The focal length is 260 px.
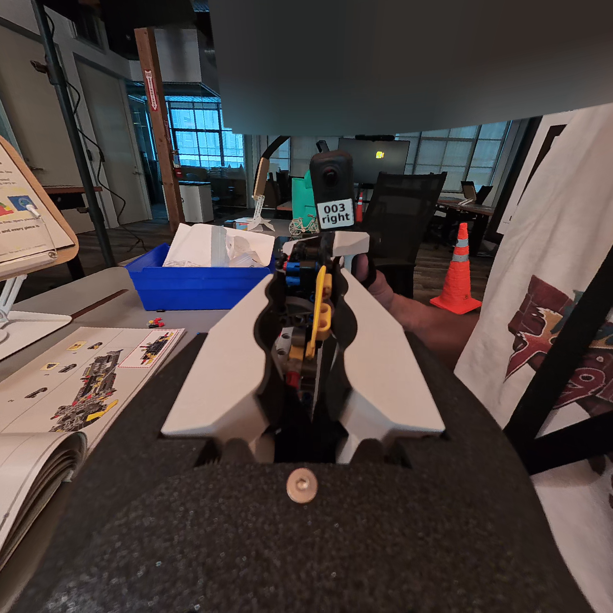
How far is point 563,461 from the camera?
16.7cm

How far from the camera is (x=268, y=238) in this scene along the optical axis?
69.1 centimetres

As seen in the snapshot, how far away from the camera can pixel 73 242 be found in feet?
1.594

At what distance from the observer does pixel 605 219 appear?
0.577ft

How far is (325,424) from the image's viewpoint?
0.108m

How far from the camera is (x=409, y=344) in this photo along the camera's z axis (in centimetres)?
8.9

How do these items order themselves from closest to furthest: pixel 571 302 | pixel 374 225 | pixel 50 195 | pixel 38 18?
pixel 571 302 < pixel 38 18 < pixel 374 225 < pixel 50 195

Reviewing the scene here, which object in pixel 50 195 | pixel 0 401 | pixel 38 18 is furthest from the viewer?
pixel 50 195

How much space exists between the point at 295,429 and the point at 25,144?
17.240 feet

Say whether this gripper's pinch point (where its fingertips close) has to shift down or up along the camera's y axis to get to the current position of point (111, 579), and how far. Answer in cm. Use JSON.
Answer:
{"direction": "down", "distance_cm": 5.6}

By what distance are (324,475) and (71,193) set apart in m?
2.426

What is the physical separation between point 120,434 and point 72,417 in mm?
351

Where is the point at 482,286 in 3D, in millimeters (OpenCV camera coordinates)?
(1864, -212, 2728)

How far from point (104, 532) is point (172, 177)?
4.921 meters

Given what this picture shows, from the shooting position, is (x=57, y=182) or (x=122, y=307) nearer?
(x=122, y=307)

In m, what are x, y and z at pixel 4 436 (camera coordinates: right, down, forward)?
(-0.281, 0.121, 0.239)

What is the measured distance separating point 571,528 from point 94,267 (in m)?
3.541

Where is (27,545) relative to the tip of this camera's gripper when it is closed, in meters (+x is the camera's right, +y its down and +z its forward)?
(-0.222, 0.204, 0.052)

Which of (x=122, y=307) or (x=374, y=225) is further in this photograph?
(x=374, y=225)

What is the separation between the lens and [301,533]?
0.143 ft

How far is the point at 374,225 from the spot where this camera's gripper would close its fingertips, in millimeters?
1363

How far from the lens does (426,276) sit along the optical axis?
2988 millimetres

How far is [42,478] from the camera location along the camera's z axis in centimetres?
21.8

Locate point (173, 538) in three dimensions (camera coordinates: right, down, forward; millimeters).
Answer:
(-22, 39, 43)

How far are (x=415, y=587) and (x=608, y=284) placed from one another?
21.6 cm

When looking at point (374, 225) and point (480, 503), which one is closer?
point (480, 503)

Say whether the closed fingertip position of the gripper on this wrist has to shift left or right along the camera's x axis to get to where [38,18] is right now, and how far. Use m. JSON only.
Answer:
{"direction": "left", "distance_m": 0.572}
